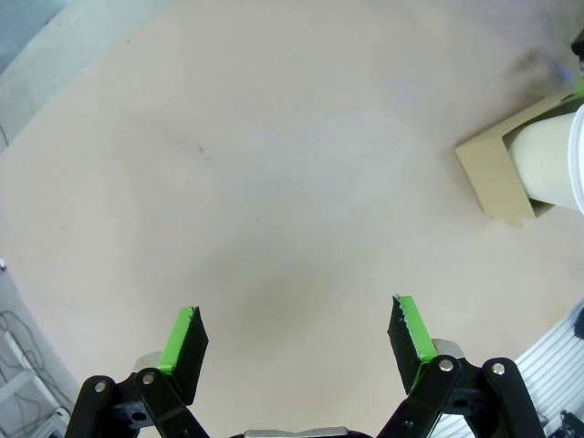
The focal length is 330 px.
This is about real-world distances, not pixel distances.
**How far apart, point to point, are pixel [472, 418] and pixel [472, 191]?**
0.300m

**Camera-wise, pixel [59, 202] or pixel [472, 418], which is closer?**
pixel [472, 418]

**Compute the depth of pixel [573, 190] in camera coordinates.**
0.167m

**Depth reading at pixel [537, 139]?**
0.205m

**Which one is less deep in the scene, pixel [419, 414] or pixel [126, 287]?**
pixel [419, 414]

